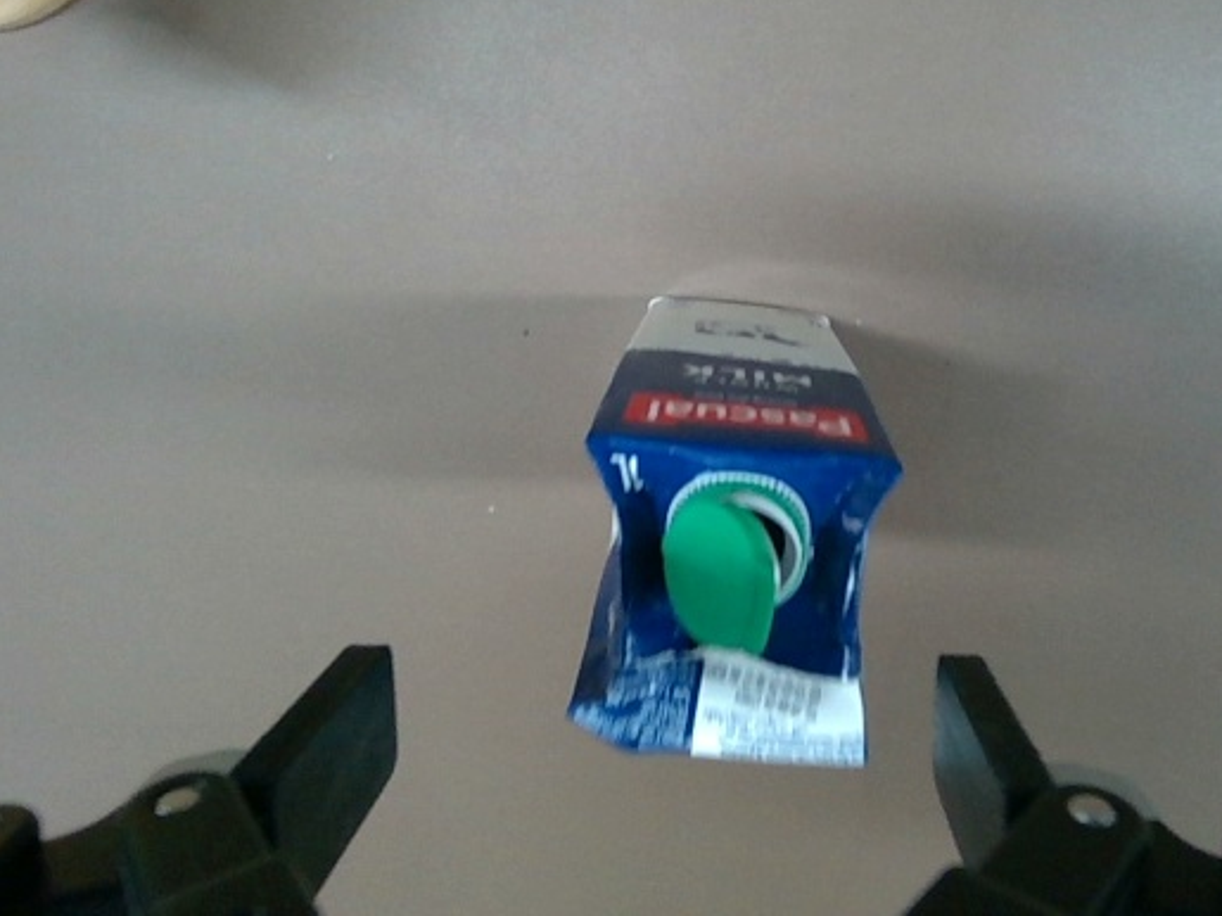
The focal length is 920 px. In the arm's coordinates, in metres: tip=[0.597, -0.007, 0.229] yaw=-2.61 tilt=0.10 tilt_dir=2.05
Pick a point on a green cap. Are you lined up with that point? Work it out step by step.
Green cap: pixel (722, 568)
Going straight down, the gripper lands at: (675, 629)
Offset right in the picture ≈ 0.011 m
Offset up in the picture ≈ 0.015 m
Picture right, in the arm's axes = (cos(yaw), sin(yaw)) = (cos(-2.61), sin(-2.61)) = (-0.862, -0.507)
Picture up, in the arm's axes = (-sin(yaw), cos(yaw)) = (0.507, -0.862)
Move = offset right × picture right + offset up × picture up = 0.011 × (-0.862, -0.507) + 0.015 × (0.507, -0.862) = (-0.002, -0.019) m
Goal = tip + move = (0.597, -0.007) + (-0.002, -0.019) = (0.595, -0.026) m
Length of the move = √((-0.002)² + (-0.019)²) = 0.019 m
Lined up (within 0.02 m)? 0.019 < 0.02, so yes
